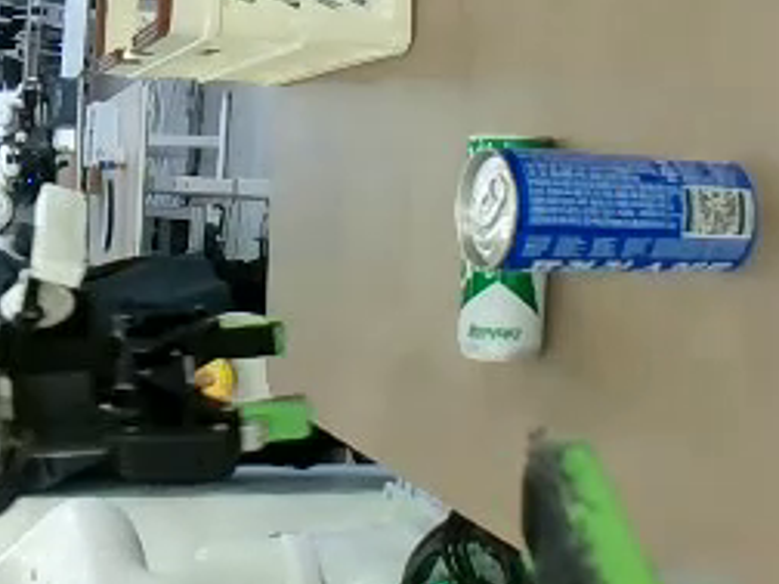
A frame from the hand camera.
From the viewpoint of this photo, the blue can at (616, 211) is 45.3cm away.
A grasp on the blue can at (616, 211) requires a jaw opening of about 4.9cm.
